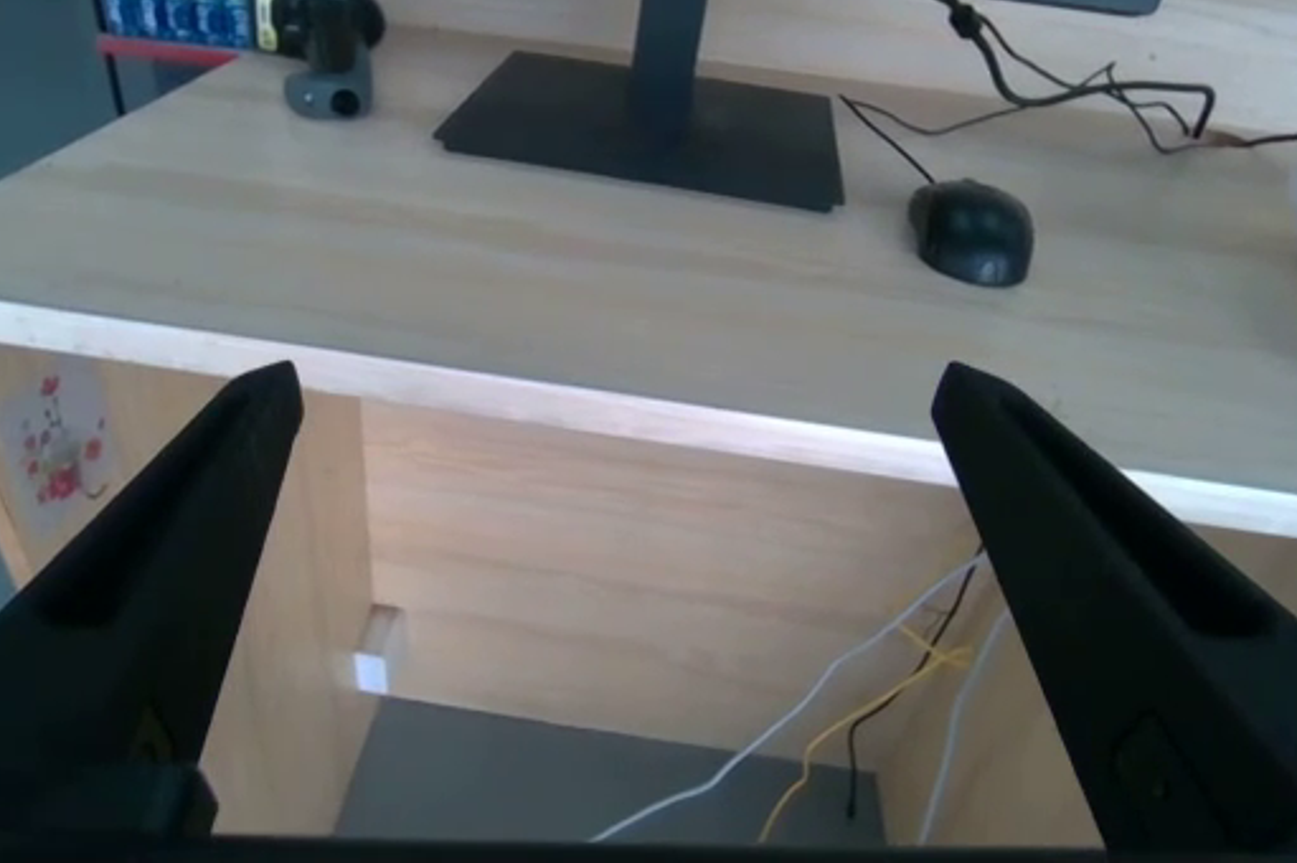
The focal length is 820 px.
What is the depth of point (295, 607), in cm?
73.7
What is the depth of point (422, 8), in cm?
61.5
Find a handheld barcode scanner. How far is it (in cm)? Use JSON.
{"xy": [333, 52], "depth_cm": 46.5}
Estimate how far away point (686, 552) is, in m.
0.900
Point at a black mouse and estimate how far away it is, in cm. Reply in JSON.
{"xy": [978, 229], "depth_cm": 37.0}
